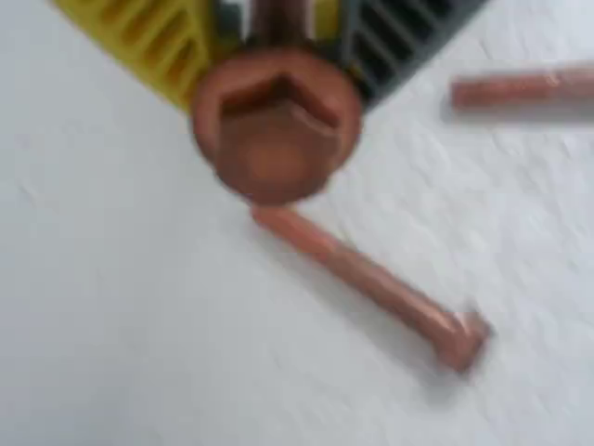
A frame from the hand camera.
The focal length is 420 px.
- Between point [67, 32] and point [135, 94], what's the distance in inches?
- 1.8in
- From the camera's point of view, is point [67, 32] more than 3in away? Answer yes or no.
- Yes
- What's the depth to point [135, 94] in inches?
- 8.9in
